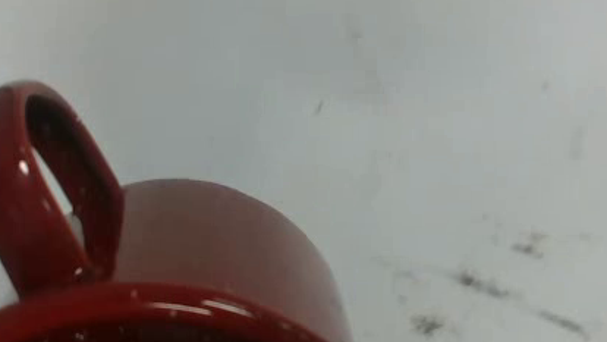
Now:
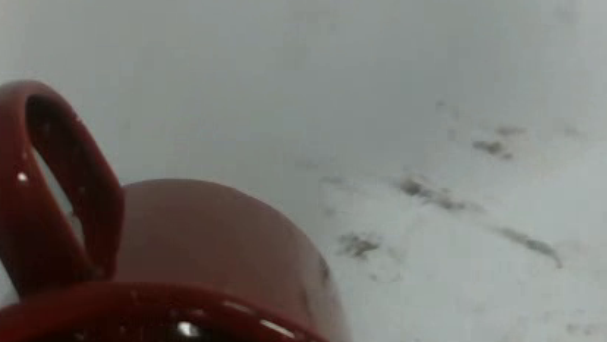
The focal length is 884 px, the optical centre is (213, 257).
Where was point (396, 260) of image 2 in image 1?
[457, 336]
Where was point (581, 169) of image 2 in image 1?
[597, 264]
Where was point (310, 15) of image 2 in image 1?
[384, 152]
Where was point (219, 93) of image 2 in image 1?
[316, 209]
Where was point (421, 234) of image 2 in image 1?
[475, 315]
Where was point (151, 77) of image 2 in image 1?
[265, 198]
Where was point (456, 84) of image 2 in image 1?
[497, 201]
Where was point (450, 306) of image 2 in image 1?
out of view
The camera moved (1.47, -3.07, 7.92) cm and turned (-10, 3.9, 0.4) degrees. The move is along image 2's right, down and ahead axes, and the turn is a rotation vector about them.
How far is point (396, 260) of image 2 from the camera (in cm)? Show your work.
In image 1: (457, 336)
Lens distortion: small
With the camera's turn undone = (457, 336) rotated by (10, -3.9, -0.4) degrees = (393, 180)
Parallax in y = 180 − 260 = -80 px
Pixels from centre = 180 − 257 = -77 px
Depth = (focal length × move down − pixels from centre × move ahead) ÷ parallax = (884 × (-3.07) − (-77) × 7.92) ÷ (-80) = (-2713.88 − (-609.84)) ÷ (-80) = -2104.04 ÷ (-80) = 26.3 cm
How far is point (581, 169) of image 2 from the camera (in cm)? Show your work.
In image 1: (597, 264)
Lens distortion: small
With the camera's turn undone = (597, 264) rotated by (10, -3.9, -0.4) degrees = (532, 108)
Parallax in y = 108 − 169 = -61 px
Pixels from centre = 108 − 257 = -149 px
Depth = (focal length × move down − pixels from centre × move ahead) ÷ parallax = (884 × (-3.07) − (-149) × 7.92) ÷ (-61) = (-2713.88 − (-1180.08)) ÷ (-61) = -1533.8 ÷ (-61) = 25.1 cm
